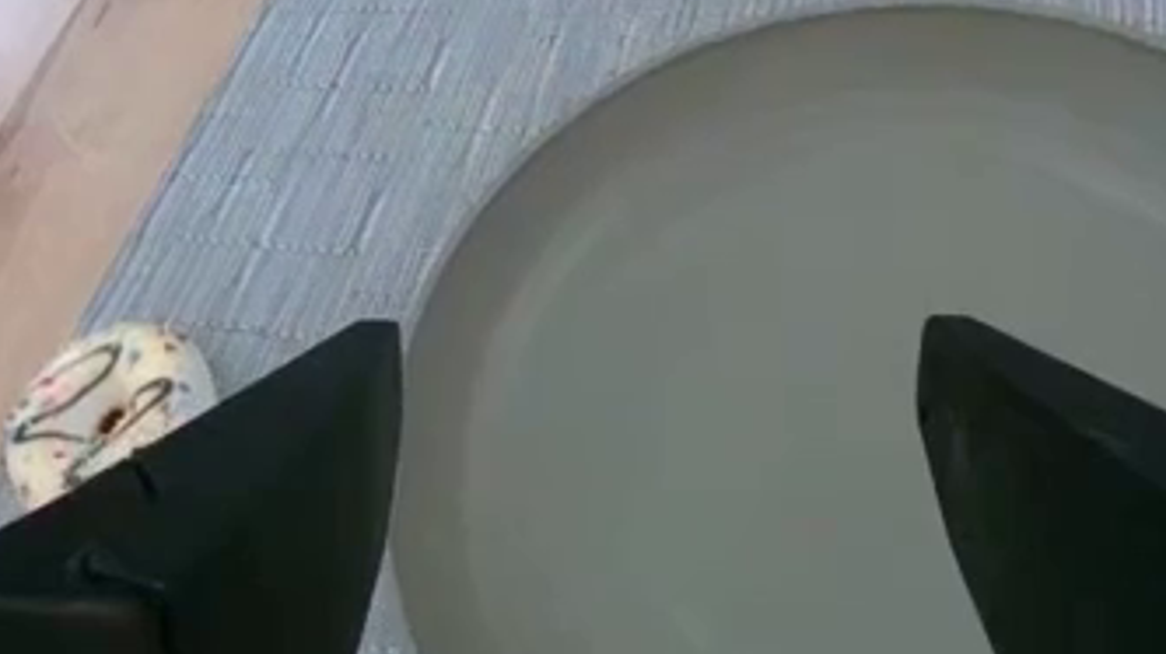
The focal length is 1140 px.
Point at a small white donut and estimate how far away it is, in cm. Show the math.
Pixel: (124, 382)
Edges: (5, 454), (193, 346)
Size in the image = √((193 - 5)² + (454 - 346)²) = 217 px
Real size ≈ 4.6 cm
Depth = focal length × real size / size in the image = 1140 × 4.6 / 217 = 24.2 cm
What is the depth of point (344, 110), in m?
0.320
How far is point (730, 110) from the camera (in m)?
0.270
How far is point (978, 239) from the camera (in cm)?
24.3
